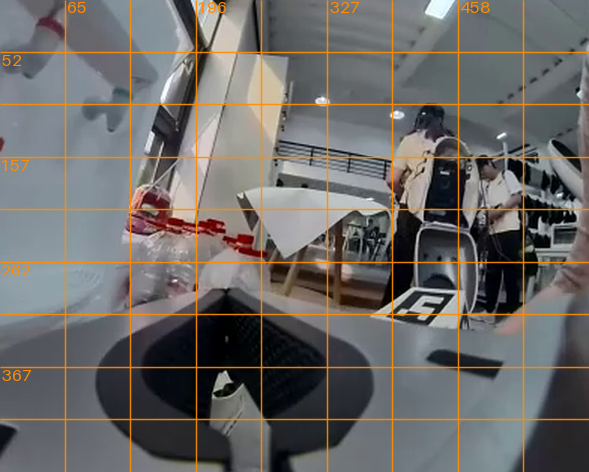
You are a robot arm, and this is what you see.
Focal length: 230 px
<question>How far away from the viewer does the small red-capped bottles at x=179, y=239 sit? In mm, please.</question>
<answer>791 millimetres</answer>
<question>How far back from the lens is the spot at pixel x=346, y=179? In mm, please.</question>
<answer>4863 millimetres</answer>
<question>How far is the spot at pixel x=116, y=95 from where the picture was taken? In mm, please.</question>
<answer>157 millimetres</answer>
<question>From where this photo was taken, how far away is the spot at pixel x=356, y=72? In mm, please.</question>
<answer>2757 millimetres</answer>
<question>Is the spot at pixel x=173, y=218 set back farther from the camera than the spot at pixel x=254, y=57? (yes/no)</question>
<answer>No</answer>
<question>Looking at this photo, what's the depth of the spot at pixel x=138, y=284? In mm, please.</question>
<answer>721 millimetres</answer>
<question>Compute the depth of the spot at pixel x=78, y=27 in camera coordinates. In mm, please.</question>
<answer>90 millimetres</answer>
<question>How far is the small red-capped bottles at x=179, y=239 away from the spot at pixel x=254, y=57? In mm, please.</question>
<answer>1473 millimetres</answer>
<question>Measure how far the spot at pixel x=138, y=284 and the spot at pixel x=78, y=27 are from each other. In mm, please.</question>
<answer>827 millimetres</answer>
